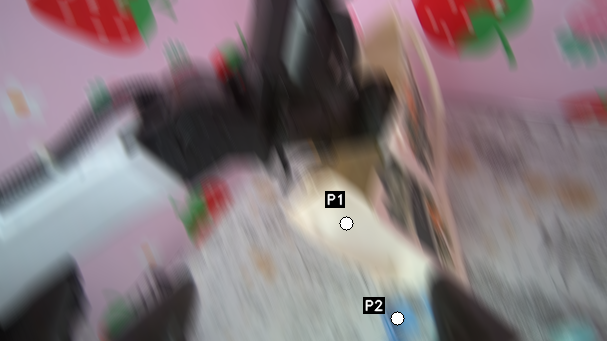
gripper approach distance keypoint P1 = 5.5 inches
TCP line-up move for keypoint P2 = right 4.8 inches and down 10.1 inches
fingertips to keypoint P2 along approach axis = 5.5 inches
